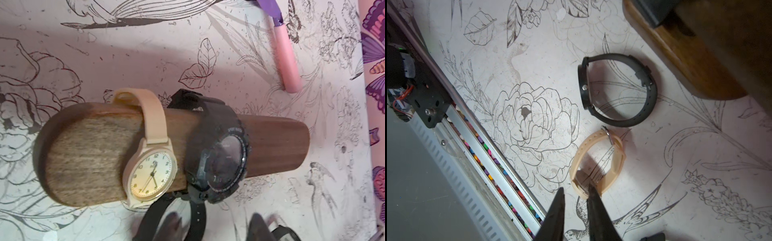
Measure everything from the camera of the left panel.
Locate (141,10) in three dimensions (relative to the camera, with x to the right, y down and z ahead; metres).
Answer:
(-0.049, -0.101, 0.254)

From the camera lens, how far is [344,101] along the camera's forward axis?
1.871ft

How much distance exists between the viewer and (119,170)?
157 mm

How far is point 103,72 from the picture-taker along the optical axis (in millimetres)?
234

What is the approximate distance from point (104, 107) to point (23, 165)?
0.303 feet

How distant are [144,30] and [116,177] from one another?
0.487ft

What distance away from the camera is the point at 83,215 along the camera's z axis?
0.752ft

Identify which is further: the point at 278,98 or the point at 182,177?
the point at 278,98

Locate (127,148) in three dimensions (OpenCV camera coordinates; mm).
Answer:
(-35, 13, 157)

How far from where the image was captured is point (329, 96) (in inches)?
20.54

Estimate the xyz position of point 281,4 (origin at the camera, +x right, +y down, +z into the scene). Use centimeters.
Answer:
(14.9, -18.1, 41.4)

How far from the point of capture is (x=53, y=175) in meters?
0.137

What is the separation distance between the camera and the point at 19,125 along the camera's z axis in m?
0.199

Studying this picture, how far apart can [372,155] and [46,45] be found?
784mm

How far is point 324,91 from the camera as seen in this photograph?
1.658ft

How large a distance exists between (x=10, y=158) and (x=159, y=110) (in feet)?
0.363

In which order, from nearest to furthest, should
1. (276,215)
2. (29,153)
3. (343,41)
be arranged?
(29,153)
(276,215)
(343,41)

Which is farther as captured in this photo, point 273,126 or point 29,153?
point 273,126

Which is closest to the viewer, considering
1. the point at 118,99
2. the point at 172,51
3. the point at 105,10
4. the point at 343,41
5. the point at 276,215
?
the point at 118,99

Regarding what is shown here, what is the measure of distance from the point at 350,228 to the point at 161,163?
0.557 meters

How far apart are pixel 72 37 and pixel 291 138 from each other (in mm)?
216

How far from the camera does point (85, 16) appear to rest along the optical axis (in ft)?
0.730

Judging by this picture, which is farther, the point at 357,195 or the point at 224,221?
the point at 357,195
